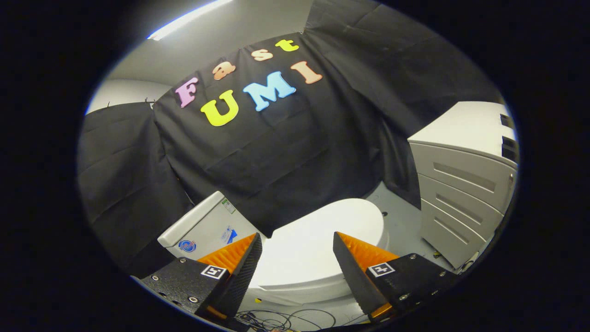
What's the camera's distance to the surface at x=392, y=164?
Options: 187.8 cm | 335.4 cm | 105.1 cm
105.1 cm
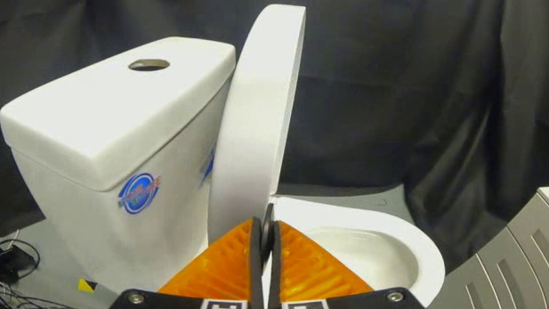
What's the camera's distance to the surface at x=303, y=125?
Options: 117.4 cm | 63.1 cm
117.4 cm
